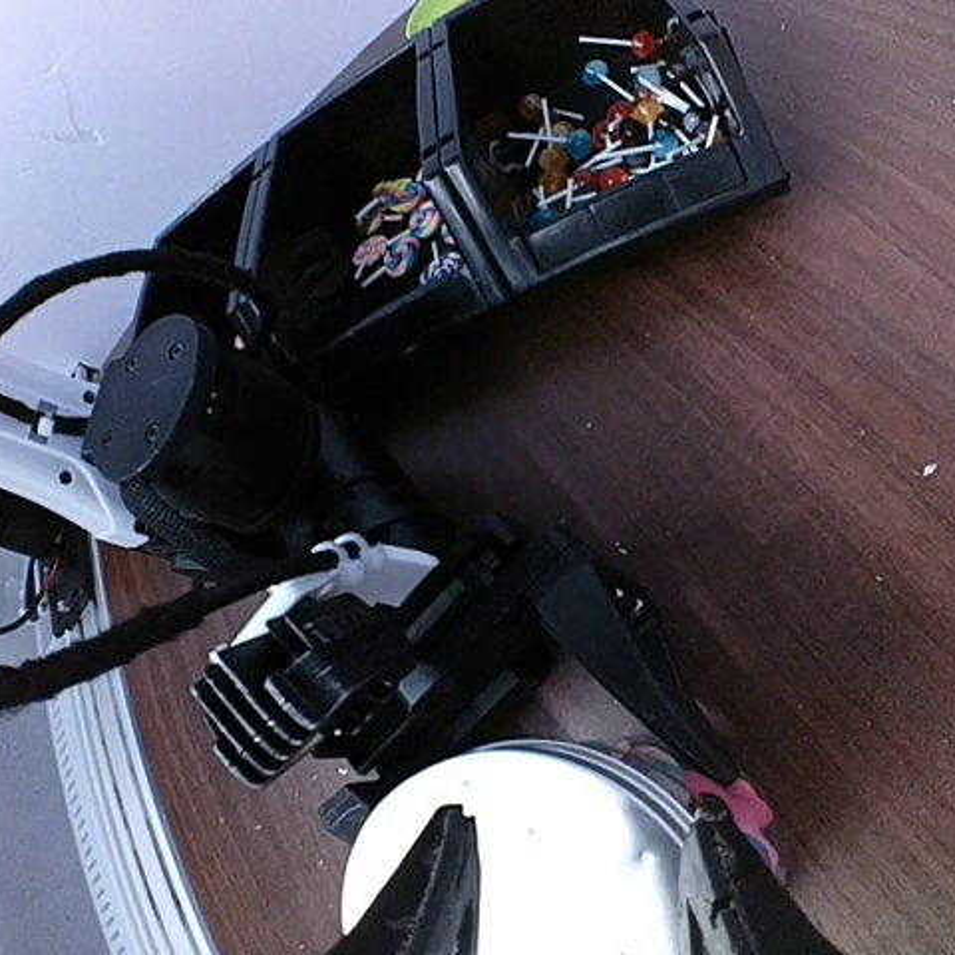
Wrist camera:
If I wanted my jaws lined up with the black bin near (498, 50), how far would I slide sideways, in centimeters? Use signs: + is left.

+4.0

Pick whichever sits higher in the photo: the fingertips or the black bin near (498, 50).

the black bin near (498, 50)

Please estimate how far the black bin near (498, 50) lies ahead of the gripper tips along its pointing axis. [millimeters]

322

